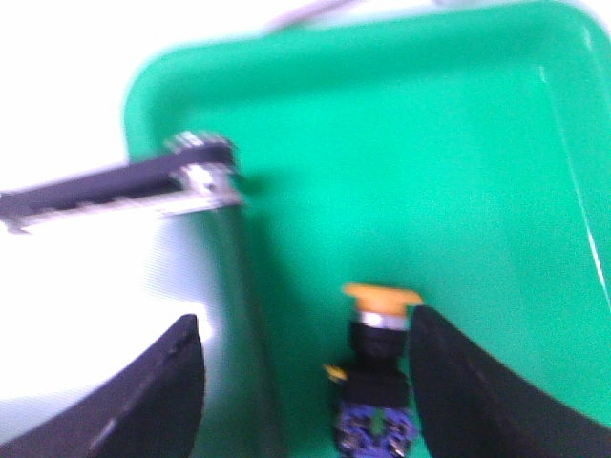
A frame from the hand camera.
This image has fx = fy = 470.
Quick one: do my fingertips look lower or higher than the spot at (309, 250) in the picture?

Lower.

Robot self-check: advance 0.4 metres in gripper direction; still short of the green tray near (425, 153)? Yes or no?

No.

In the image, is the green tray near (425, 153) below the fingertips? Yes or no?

No.

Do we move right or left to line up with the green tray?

right

